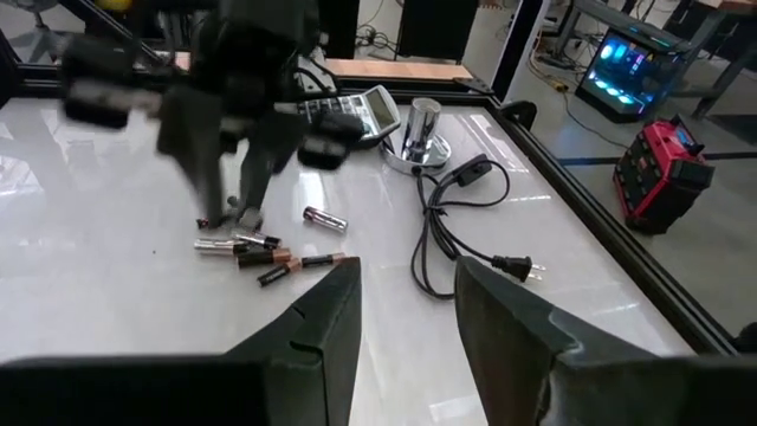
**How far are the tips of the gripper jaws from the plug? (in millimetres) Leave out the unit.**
304

